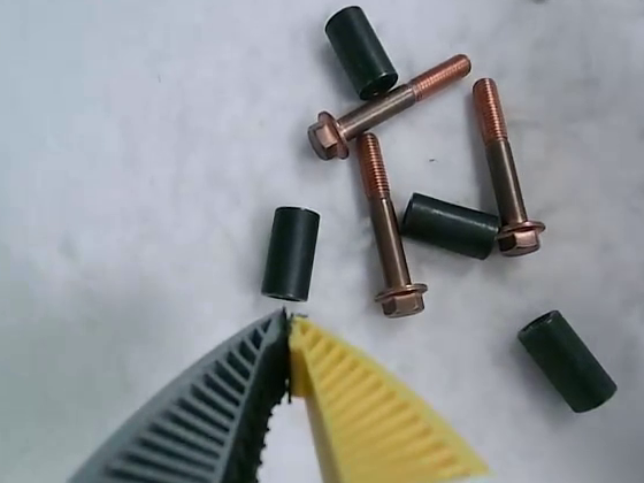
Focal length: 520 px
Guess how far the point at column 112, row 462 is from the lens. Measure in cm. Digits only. 9
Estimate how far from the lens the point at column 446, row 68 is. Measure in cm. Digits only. 21
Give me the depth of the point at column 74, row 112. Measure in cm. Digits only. 22
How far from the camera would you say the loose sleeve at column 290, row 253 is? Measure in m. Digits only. 0.19
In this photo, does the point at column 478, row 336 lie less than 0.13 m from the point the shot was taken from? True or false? False.
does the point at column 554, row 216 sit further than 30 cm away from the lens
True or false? False.
